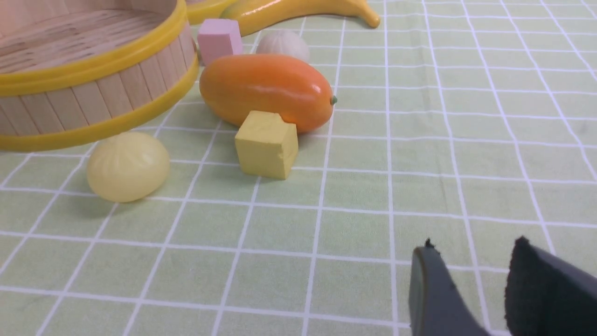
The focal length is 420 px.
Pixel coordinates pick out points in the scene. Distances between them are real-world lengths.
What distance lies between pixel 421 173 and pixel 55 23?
16.62 inches

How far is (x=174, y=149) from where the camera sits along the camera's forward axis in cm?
34.4

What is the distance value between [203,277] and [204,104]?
185 millimetres

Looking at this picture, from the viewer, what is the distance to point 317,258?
0.26 metres

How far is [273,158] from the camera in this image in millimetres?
302

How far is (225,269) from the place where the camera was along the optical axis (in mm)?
260

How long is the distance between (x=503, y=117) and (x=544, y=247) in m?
0.13

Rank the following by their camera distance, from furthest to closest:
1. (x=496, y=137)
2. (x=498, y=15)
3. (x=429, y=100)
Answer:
1. (x=498, y=15)
2. (x=429, y=100)
3. (x=496, y=137)

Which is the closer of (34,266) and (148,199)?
(34,266)

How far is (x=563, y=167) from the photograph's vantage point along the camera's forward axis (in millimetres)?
311

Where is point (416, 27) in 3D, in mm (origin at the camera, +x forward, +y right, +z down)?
(480, 123, -168)

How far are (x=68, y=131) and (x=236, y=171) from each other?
0.472 feet

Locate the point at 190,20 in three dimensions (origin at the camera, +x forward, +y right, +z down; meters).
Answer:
(0.503, -0.138, -0.184)

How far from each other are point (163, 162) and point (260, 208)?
0.254ft

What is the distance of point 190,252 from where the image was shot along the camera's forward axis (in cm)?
27.1

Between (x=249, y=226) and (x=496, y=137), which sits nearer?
(x=249, y=226)

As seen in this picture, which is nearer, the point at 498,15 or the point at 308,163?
the point at 308,163

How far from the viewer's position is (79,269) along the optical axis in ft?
0.87

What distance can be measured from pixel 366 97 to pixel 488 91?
0.358 ft

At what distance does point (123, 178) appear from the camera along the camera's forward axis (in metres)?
0.28

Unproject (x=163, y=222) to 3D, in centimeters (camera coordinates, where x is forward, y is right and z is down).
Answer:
(29.0, -9.8, 3.2)

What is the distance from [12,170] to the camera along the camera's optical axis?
33.5 cm

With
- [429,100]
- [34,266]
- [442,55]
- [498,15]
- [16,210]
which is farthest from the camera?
[498,15]
